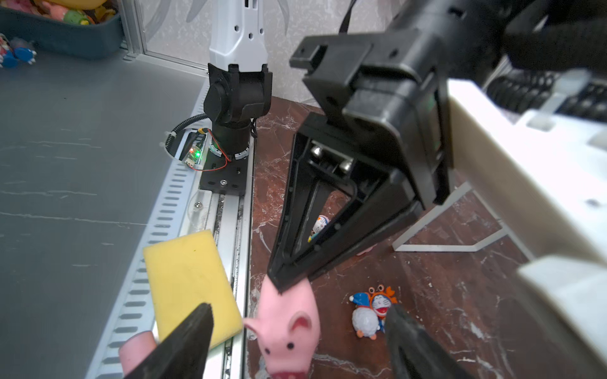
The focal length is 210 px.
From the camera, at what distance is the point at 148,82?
1.518 feet

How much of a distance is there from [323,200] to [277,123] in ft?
1.348

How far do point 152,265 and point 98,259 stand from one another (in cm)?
7.0

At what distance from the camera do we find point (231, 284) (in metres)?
0.260

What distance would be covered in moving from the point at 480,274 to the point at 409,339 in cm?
45.1

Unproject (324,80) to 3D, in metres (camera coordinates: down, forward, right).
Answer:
(-0.041, 0.085, 0.011)

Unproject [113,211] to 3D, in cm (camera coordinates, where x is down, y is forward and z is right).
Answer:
(2.5, 27.1, -23.0)

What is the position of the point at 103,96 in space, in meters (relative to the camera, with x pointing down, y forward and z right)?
(-0.166, 0.397, -0.358)

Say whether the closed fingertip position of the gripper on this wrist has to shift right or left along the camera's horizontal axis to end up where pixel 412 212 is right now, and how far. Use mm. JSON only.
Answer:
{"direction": "right", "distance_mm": 55}

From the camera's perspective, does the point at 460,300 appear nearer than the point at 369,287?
No

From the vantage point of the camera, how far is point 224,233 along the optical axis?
299mm

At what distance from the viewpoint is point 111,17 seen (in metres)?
0.466

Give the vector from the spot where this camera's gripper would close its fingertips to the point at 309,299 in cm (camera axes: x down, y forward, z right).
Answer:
(0.2, 1.6, 0.8)

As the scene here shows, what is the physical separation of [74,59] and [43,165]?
298 millimetres

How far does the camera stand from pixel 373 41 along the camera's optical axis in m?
0.073

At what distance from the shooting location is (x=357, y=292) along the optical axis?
0.301m

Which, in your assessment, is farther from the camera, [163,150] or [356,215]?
[163,150]

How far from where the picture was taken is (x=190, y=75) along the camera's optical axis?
531 mm

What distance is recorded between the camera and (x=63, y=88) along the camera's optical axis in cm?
37.9

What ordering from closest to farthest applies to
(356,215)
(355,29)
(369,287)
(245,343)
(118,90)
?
(356,215)
(245,343)
(369,287)
(118,90)
(355,29)

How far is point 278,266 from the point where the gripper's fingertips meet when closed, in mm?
26

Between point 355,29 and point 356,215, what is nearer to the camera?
point 356,215

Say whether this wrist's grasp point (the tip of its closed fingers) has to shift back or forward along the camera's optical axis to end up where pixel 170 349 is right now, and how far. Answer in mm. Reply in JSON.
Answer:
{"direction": "back", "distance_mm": 27}

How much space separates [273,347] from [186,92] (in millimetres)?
526

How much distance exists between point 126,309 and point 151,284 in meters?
0.039

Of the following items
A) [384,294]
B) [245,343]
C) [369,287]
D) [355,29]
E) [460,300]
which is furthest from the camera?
[355,29]

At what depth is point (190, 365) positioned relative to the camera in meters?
0.076
